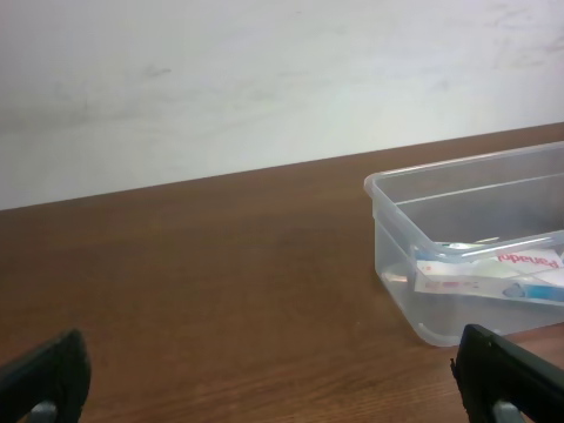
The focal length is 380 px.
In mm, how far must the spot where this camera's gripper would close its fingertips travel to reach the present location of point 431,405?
219

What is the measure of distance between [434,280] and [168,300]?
24.8cm

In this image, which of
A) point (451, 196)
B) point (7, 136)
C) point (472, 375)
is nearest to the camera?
point (472, 375)

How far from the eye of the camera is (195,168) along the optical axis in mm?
615

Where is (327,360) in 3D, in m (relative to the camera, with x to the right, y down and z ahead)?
(0.035, 0.117, 0.299)

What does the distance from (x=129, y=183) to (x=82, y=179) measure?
7.0cm

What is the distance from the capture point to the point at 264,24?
0.538 m

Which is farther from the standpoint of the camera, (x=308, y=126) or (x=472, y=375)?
(x=308, y=126)

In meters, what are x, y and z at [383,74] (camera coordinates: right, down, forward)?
(0.160, -0.216, 0.604)

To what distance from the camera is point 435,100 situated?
2.102 ft

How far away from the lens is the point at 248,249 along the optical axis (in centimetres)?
43.8

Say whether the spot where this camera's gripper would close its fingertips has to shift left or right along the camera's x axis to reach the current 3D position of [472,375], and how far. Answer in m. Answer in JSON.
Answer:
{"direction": "right", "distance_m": 0.047}

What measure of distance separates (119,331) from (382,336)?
0.233 metres

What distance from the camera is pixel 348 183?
0.559 metres

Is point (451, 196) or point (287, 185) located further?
point (287, 185)

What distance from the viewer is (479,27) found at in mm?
598

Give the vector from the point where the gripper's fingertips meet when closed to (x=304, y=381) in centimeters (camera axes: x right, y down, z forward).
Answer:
(2.0, 9.3, 18.9)

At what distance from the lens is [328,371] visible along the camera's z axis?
29.0 centimetres

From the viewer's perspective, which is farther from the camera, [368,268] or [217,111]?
[217,111]

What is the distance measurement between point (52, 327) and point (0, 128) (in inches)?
13.51

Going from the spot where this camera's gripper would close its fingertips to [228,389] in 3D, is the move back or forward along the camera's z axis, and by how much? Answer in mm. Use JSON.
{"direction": "forward", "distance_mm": 188}

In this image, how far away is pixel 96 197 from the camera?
1.947ft

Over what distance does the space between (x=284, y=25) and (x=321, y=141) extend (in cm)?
18.7

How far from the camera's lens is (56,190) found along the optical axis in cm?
59.0

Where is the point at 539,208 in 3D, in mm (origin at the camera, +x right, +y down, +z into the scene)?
(273, -3, 405)

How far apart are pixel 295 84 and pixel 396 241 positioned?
365 millimetres

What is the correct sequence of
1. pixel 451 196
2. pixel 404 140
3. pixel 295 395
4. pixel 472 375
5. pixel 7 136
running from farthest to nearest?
1. pixel 404 140
2. pixel 7 136
3. pixel 451 196
4. pixel 295 395
5. pixel 472 375
